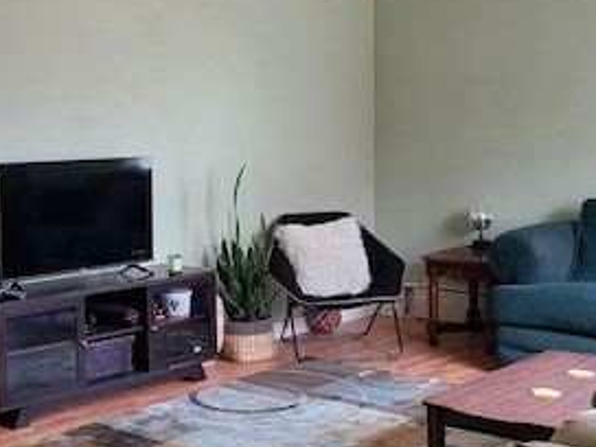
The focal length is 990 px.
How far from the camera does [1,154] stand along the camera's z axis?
473 centimetres

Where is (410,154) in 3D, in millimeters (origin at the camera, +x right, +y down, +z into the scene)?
(750, -462, 6727)

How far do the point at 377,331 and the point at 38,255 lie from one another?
252 cm

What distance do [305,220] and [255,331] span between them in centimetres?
85

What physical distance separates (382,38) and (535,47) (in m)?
1.13

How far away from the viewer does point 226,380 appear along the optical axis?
5223 millimetres

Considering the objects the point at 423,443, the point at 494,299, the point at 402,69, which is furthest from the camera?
the point at 402,69

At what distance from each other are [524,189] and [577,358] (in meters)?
2.18

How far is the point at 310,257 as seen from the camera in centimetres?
587

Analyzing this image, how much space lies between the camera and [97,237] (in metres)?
4.91

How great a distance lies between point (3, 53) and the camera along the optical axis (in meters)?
4.72

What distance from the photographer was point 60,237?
15.5 feet

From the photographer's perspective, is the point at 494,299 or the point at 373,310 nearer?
the point at 494,299

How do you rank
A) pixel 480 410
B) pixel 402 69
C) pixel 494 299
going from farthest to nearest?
pixel 402 69
pixel 494 299
pixel 480 410

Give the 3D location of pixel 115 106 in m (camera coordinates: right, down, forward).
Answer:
(-0.97, -0.62, 5.24)

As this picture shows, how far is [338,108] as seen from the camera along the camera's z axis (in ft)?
21.8

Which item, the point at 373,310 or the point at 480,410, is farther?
the point at 373,310

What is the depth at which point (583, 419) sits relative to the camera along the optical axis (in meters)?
2.37

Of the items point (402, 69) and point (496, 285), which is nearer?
point (496, 285)

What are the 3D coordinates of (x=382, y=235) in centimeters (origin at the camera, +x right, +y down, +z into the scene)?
(58, 8, 694)

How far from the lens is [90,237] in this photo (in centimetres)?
487

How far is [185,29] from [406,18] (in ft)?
5.70

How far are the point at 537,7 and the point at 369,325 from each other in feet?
7.24
